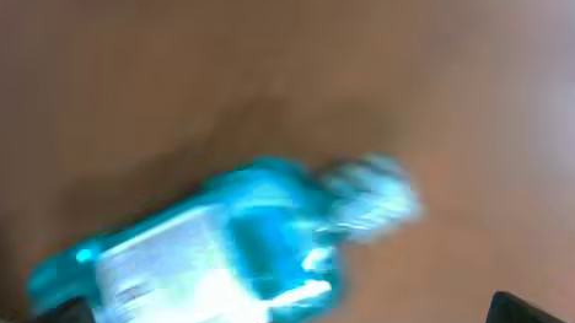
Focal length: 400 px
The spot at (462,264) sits 19 centimetres from the camera.
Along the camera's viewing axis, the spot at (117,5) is 21 centimetres out.
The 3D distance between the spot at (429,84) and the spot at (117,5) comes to 16 centimetres.
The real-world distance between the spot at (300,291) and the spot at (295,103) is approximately 9 centimetres.
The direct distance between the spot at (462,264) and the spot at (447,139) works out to 6 centimetres.
